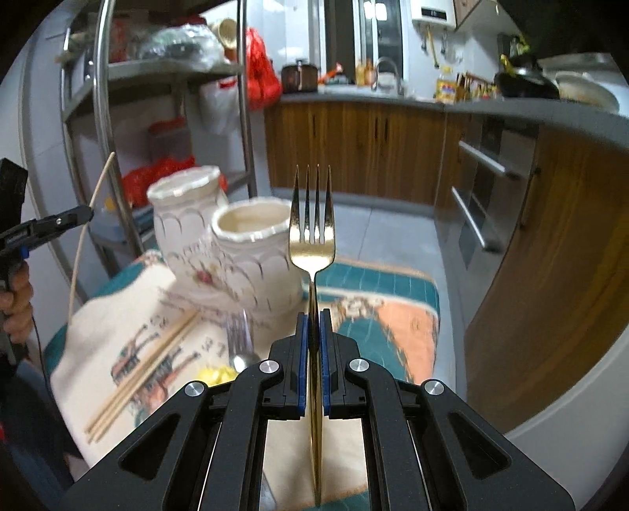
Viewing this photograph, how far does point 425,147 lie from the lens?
1269 millimetres

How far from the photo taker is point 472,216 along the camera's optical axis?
72.5cm

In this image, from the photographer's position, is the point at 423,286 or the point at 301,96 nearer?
the point at 423,286

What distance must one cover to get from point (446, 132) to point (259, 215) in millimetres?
1417

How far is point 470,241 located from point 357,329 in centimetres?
73.4

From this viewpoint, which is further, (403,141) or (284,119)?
(284,119)

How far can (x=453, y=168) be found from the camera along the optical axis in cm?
101.3

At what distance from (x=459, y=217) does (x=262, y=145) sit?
1354mm

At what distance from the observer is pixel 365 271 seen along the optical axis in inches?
11.52

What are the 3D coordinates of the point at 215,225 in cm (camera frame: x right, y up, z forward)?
(-8.7, 3.0, 19.8)

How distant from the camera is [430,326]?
21.9 centimetres

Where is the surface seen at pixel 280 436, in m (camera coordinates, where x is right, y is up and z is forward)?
(-0.025, -0.129, 0.141)

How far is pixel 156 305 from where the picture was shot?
0.248 m

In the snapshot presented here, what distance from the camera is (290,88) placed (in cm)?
136.0

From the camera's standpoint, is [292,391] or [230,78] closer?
[292,391]

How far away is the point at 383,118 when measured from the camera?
1252 mm

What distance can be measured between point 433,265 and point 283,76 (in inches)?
61.55

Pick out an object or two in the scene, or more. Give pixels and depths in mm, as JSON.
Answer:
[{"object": "gold metal fork", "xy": [312, 254], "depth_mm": 137}, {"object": "patterned bench cloth", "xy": [393, 315], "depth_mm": 232}]
